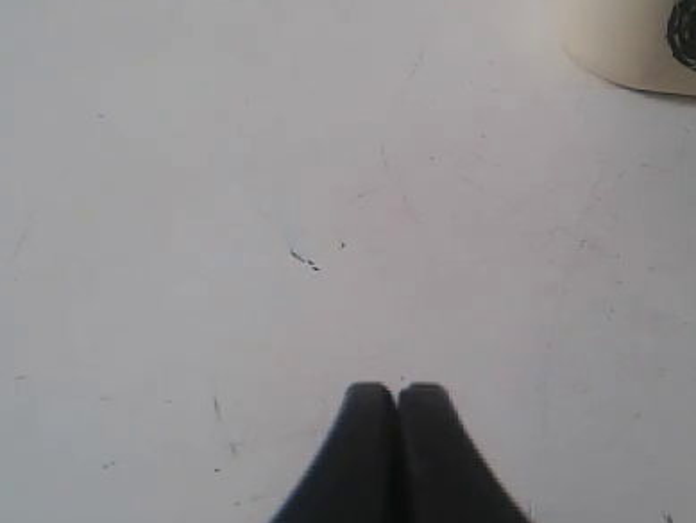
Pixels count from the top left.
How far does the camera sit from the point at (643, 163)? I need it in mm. 366 mm.
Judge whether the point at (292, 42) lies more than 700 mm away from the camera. Nope.
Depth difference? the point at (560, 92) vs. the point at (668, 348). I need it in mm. That's about 108 mm.
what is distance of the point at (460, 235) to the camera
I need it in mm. That's 327 mm.
